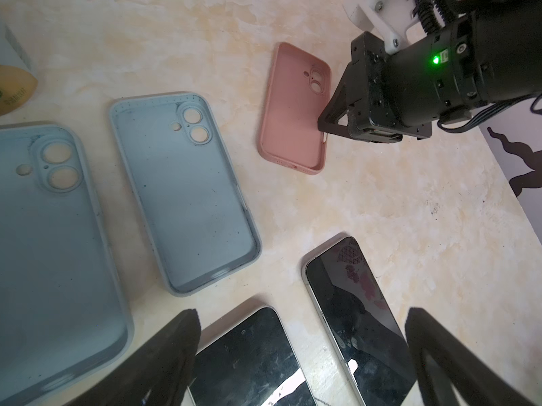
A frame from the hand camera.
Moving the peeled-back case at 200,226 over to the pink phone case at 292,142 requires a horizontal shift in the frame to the right.
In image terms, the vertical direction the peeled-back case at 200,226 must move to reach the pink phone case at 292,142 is up.
